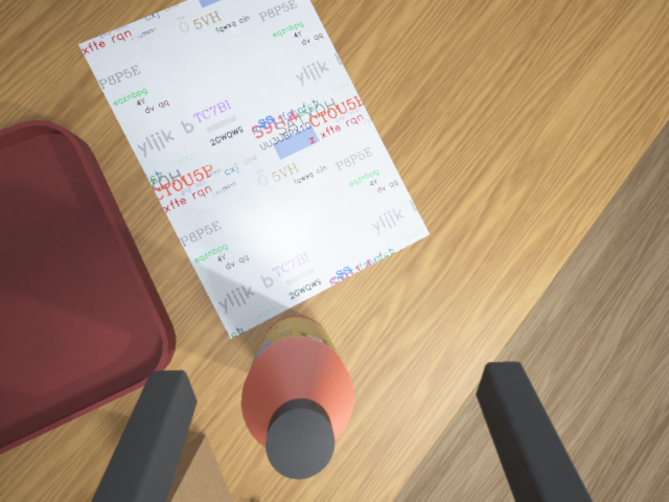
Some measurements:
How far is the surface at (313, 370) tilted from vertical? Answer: 28°
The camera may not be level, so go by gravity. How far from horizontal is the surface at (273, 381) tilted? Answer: 62°
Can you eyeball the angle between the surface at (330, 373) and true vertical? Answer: 28°
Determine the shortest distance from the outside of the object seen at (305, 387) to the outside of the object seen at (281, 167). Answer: 0.2 inches
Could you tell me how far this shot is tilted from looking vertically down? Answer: 7°
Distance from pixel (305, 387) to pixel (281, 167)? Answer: 8.7 inches
